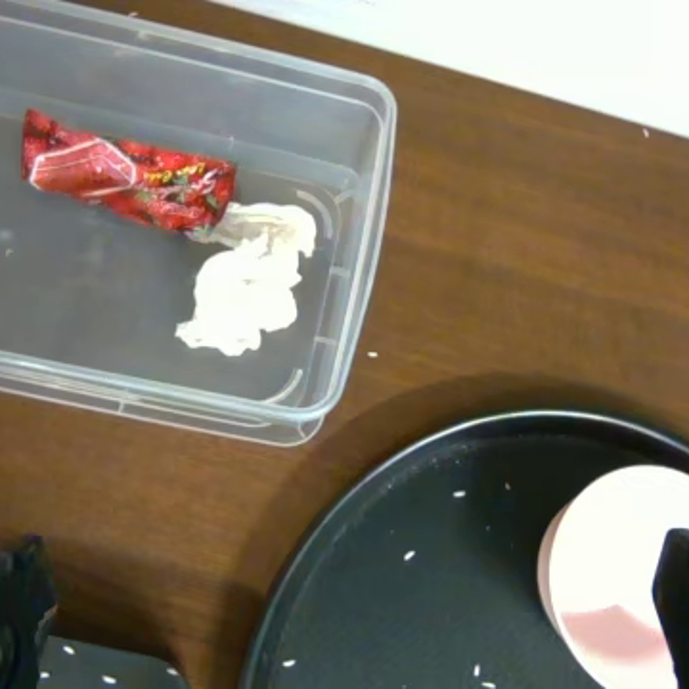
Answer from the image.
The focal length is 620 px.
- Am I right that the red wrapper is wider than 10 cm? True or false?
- False
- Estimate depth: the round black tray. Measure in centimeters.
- Roughly 34.9 cm from the viewpoint.
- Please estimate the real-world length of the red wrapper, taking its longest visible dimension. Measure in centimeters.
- That's around 13.2 cm.
